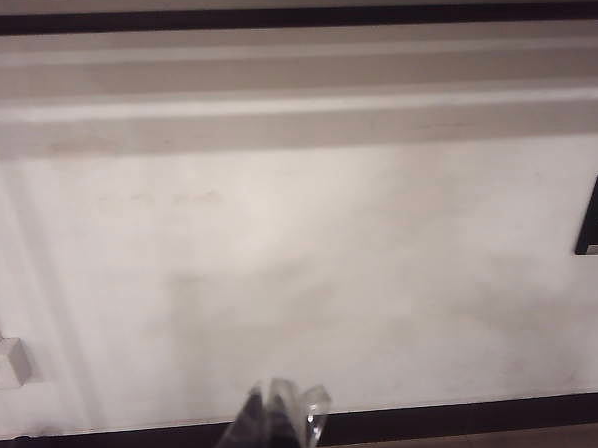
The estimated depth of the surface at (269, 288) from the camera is 33.0 in.
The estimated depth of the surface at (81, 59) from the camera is 24.8 in.
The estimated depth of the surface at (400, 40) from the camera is 25.6 in.
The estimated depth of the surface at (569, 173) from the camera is 30.5 in.
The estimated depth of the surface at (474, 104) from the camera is 27.7 in.
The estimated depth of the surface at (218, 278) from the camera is 32.2 in.
